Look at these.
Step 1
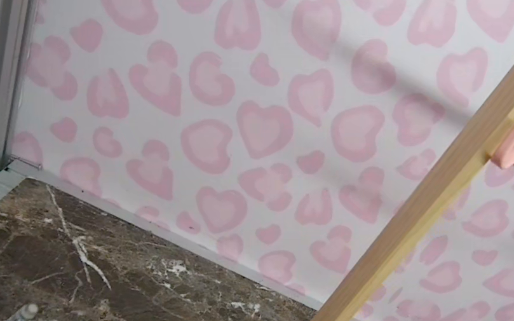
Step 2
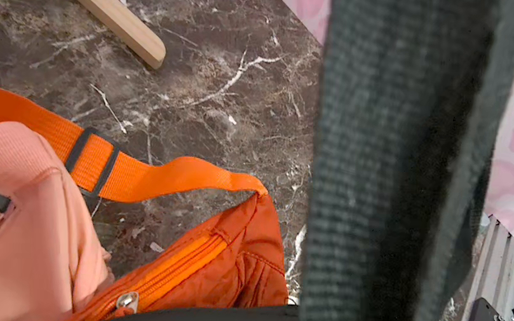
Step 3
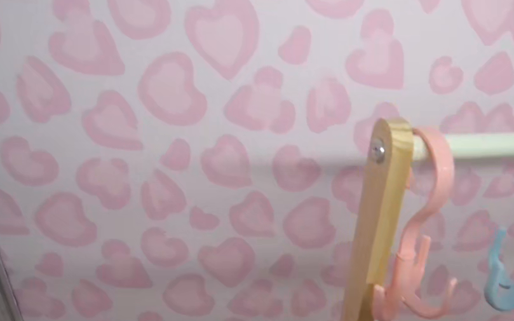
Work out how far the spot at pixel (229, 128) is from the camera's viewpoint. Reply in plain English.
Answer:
The distance from the camera to the spot at pixel (229, 128) is 0.498 meters.
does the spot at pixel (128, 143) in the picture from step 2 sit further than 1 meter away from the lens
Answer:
no
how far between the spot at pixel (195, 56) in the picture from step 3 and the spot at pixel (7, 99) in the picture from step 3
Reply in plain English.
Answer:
As the crow flies, the spot at pixel (195, 56) in the picture from step 3 to the spot at pixel (7, 99) in the picture from step 3 is 0.199 meters.
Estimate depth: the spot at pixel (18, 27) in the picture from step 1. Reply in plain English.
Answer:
The camera is separated from the spot at pixel (18, 27) in the picture from step 1 by 0.524 meters.
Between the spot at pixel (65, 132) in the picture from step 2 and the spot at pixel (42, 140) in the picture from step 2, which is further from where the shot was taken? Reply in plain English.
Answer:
Between the spot at pixel (42, 140) in the picture from step 2 and the spot at pixel (65, 132) in the picture from step 2, the more distant from the lens is the spot at pixel (65, 132) in the picture from step 2.
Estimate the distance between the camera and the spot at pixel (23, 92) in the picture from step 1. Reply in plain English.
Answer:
The range from the camera to the spot at pixel (23, 92) in the picture from step 1 is 0.588 meters.
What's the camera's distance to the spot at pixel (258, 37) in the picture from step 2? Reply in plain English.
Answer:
The range from the camera to the spot at pixel (258, 37) in the picture from step 2 is 0.644 meters.
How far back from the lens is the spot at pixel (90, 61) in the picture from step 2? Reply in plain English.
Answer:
The camera is separated from the spot at pixel (90, 61) in the picture from step 2 by 0.455 meters.
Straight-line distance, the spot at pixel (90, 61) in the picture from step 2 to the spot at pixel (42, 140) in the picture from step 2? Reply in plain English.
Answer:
The distance of the spot at pixel (90, 61) in the picture from step 2 from the spot at pixel (42, 140) in the picture from step 2 is about 0.215 meters.
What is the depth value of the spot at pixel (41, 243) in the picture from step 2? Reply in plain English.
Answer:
Looking through the camera, the spot at pixel (41, 243) in the picture from step 2 is about 0.255 meters away.
